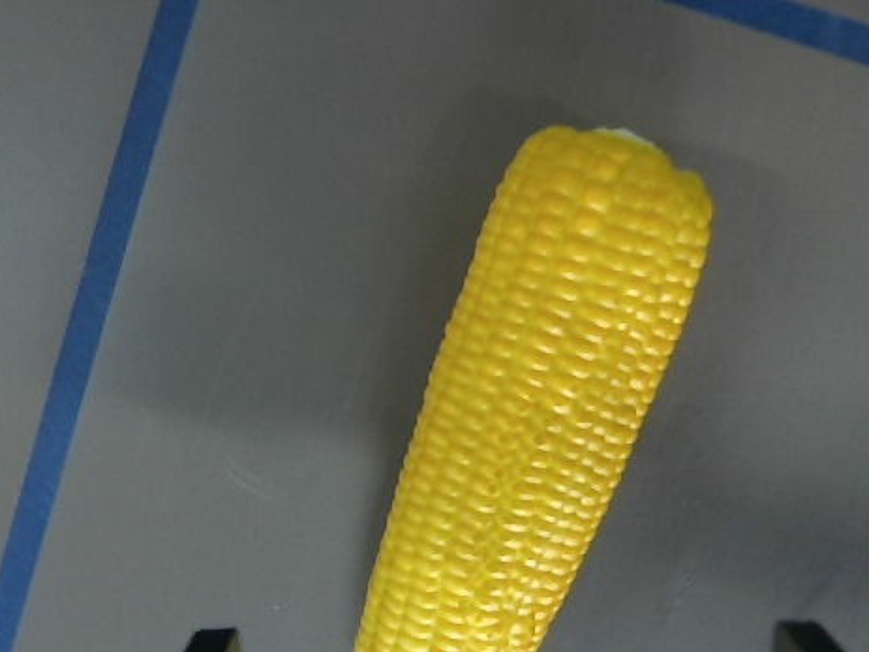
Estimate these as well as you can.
(1) How far left or right should I steer the arm to line up with the corn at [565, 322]? Give it in m. Format: JSON Positive means right.
Solution: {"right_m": 0.016}
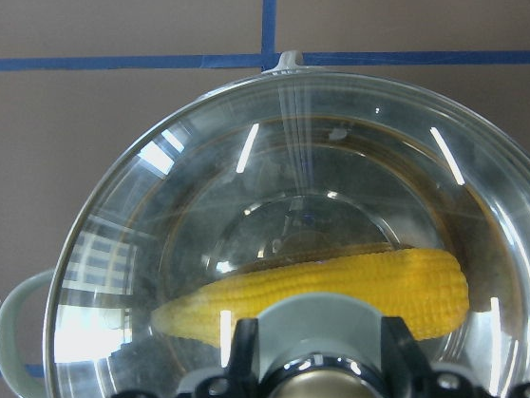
(2) How far left or right should I steer the arm to line up with the corn? Give it in m. Format: JSON Count right as positive.
Solution: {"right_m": 0.058}
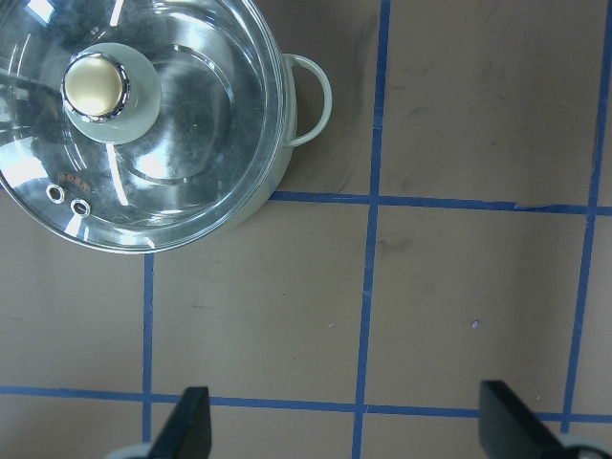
(3) How far left or right should I steer the arm to line up with the lid at [143, 105]? Give it in m. Format: JSON Count right as positive.
Solution: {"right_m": -0.124}
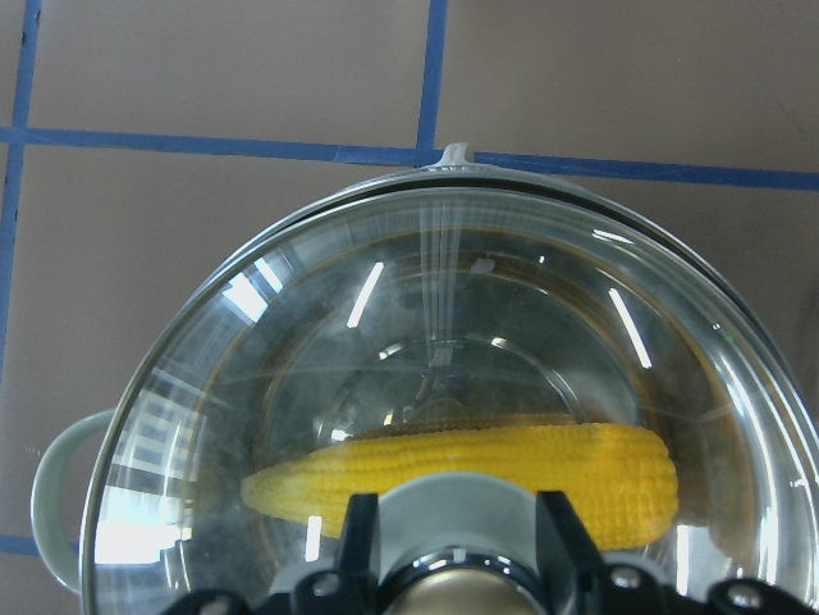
(4) How far left or right should I steer the arm to line up with the corn? Give it in m. Format: JSON Count right as positive.
Solution: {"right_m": 0.067}
